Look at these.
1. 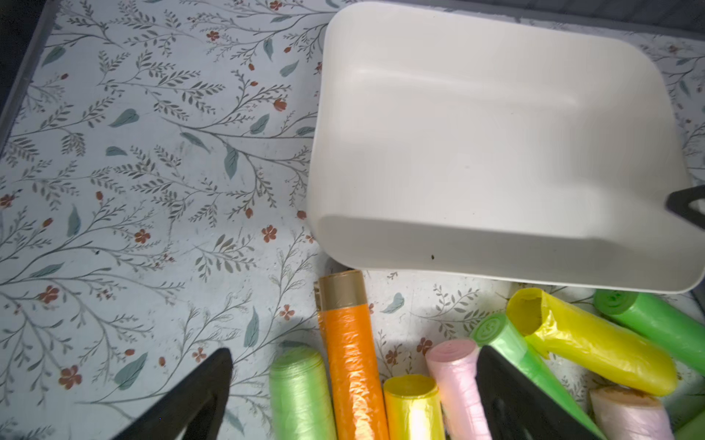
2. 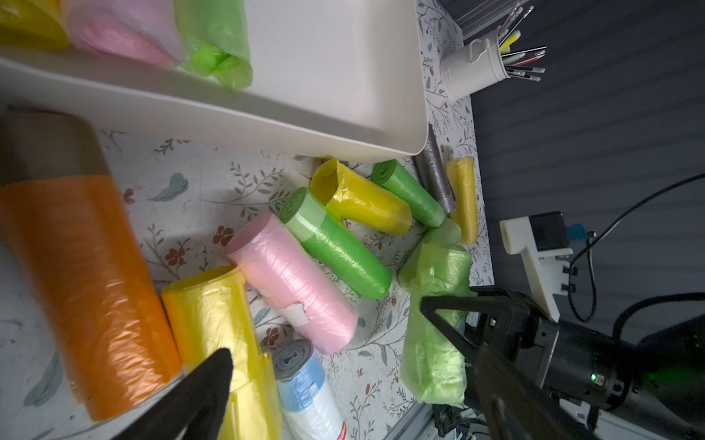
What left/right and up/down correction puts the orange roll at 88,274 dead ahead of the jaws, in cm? 13.4 cm left and 0.9 cm up, then it's aligned.
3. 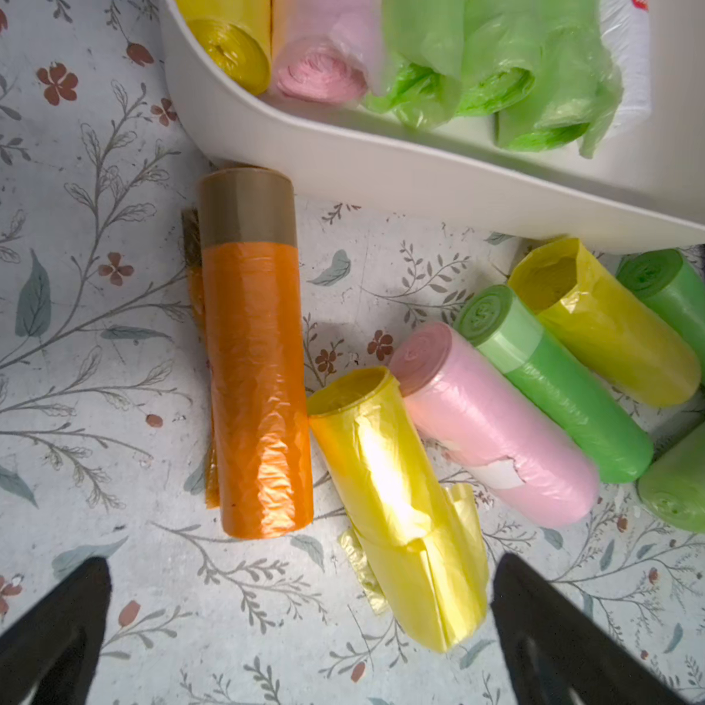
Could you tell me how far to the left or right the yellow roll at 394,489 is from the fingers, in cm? Estimate: 4.4 cm right.
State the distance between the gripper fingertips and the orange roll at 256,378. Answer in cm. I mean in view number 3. Close to 8.2 cm.
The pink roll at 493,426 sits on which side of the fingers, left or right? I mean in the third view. Pretty sure it's right.
